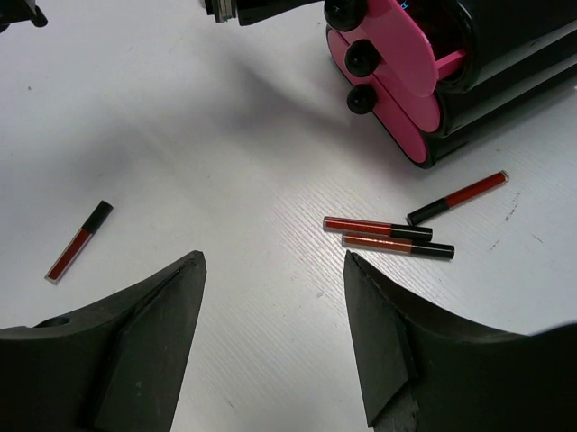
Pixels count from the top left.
How distant is point (486, 213) from point (256, 234)? In m, please. Leave out the unit.
0.23
How distant is point (285, 377) from point (28, 130)? In m, please. Leave out the unit.
0.46
How distant is point (366, 215) from point (80, 138)? In m, please. Leave out the unit.
0.37
How far is point (28, 130) from me, looking through this camera? In m, please. Leave out the unit.
0.47
